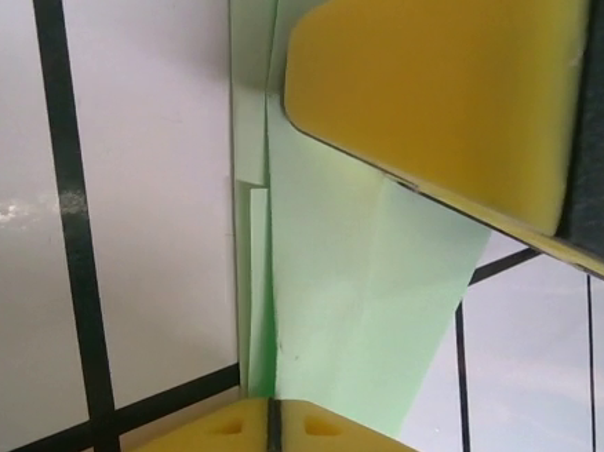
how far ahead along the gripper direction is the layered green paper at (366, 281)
32mm
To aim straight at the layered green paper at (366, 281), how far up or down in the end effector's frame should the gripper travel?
10mm up
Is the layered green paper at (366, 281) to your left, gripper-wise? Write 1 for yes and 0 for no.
0
